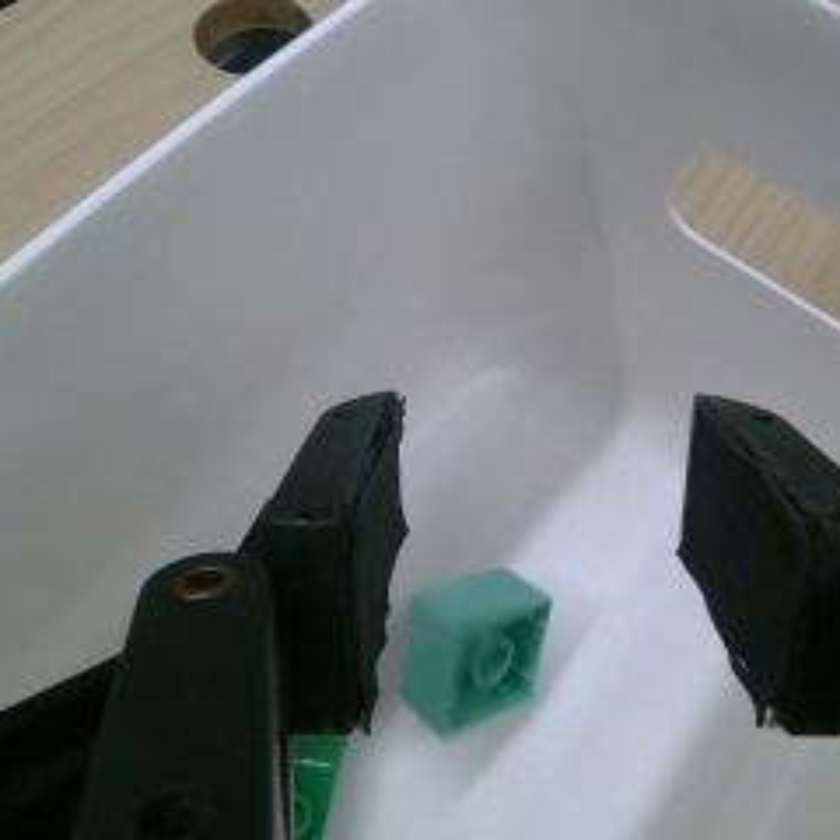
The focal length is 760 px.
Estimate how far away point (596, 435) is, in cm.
24.8
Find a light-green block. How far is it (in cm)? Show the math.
Location: (477, 649)
Edges: (463, 729), (485, 573)
Apparent size = sqrt((485 - 463)^2 + (729 - 573)^2) = 158 px
True size: about 3.9 cm
Distance from the camera = focal length * true size / apparent size = 760 * 3.9 / 158 = 18.8 cm
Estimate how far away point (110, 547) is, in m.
0.148
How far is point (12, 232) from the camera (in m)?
0.270
